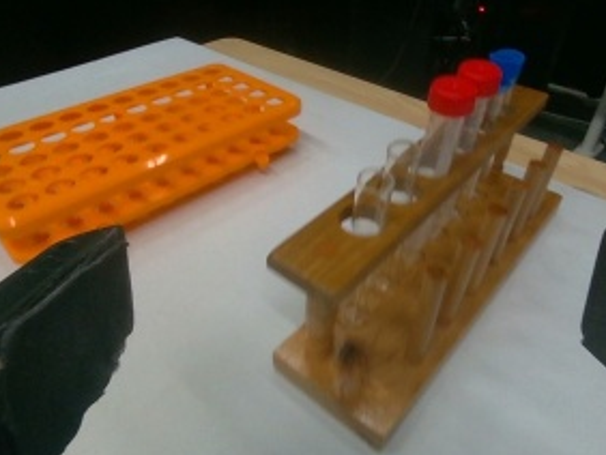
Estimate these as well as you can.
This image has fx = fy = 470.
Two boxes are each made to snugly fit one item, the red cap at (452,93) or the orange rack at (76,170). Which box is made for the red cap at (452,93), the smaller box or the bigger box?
the smaller box
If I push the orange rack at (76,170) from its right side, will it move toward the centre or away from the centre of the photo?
away from the centre
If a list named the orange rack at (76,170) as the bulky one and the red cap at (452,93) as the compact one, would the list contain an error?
no
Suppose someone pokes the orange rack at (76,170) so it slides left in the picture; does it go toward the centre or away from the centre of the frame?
away from the centre
